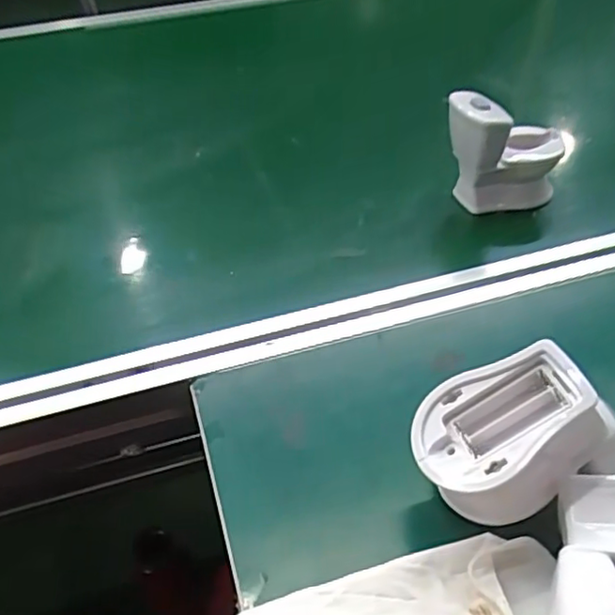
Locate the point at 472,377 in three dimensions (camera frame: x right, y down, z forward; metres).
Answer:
(0.087, 0.037, 0.333)

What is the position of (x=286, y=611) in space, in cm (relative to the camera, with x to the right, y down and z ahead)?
(-1.0, 14.9, 31.0)

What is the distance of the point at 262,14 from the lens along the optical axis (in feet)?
3.47

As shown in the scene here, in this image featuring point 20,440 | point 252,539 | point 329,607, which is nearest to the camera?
point 329,607

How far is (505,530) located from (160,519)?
646 millimetres

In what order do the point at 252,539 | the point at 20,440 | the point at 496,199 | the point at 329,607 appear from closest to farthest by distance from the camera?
the point at 329,607 → the point at 20,440 → the point at 496,199 → the point at 252,539

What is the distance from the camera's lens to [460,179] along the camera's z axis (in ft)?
1.89

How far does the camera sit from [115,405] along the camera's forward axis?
415 millimetres

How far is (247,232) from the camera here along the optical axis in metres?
0.79

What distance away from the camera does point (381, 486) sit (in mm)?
650

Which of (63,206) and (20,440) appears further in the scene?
(63,206)

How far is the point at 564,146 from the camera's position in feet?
1.82

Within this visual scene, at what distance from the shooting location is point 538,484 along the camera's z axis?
0.33 metres

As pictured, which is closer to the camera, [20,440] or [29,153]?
[20,440]

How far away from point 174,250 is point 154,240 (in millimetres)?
28

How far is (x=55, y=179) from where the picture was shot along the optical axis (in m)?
0.71

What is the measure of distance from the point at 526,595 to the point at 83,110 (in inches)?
27.35

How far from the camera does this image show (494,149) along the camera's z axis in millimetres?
528

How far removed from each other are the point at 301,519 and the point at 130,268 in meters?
0.38

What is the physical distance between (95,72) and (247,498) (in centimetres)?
55.0

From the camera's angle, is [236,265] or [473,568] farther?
[236,265]

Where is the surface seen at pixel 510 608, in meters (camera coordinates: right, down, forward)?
(0.097, 0.144, 0.303)

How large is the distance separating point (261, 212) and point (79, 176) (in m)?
0.21
